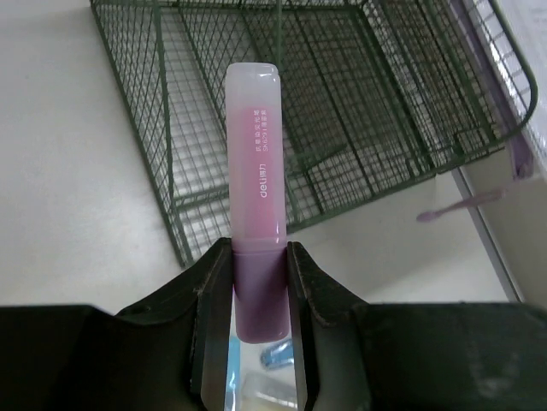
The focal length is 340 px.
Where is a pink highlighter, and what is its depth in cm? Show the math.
Location: (253, 85)
Opposite edges: (251, 63), (263, 342)
Apparent size = sqrt((263 - 251)**2 + (342 - 63)**2) = 279 px
True size ~ 11.4 cm
Depth = focal length * true size / apparent size = 340 * 11.4 / 279 = 13.9 cm
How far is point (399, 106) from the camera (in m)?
0.51
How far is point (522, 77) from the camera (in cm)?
20.1
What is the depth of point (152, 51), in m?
0.36
